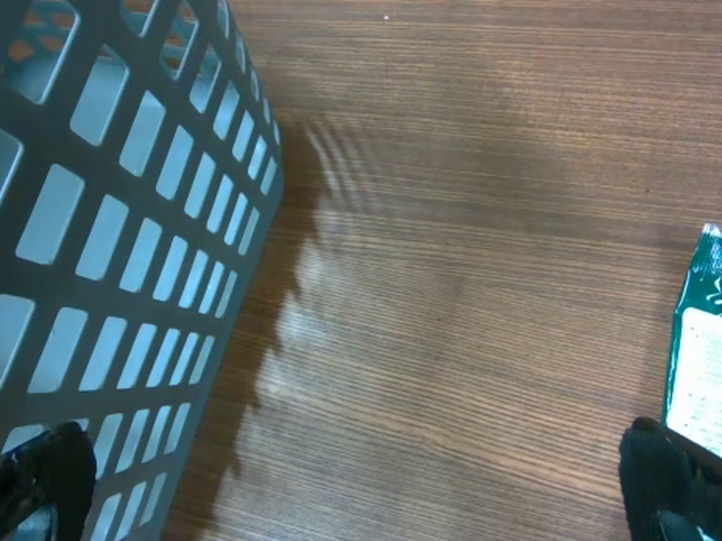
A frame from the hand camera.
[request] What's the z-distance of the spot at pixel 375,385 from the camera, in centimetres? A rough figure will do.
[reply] 30
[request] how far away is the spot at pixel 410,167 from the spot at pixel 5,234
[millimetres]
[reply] 244
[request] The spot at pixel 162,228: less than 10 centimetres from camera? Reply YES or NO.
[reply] NO
